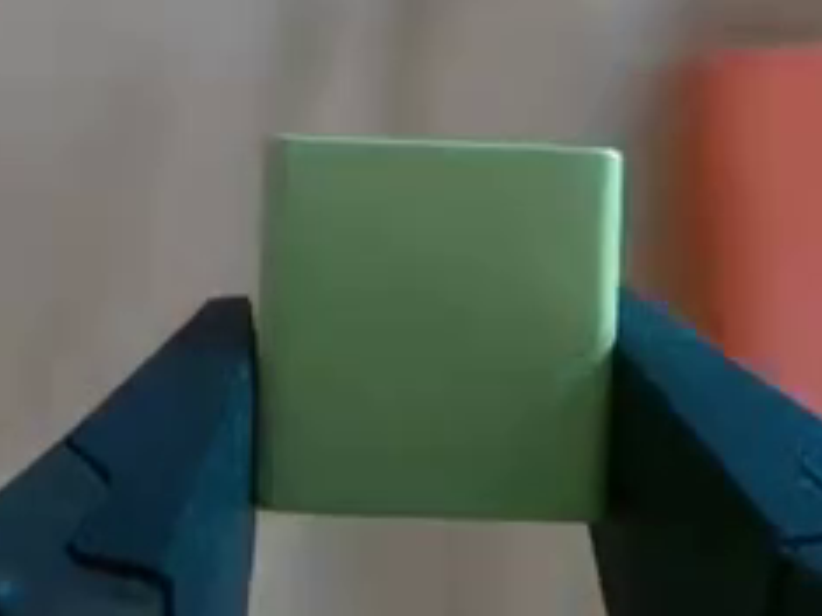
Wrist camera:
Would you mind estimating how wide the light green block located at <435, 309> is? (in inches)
About 1 in
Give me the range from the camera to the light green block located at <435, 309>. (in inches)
About 4 in
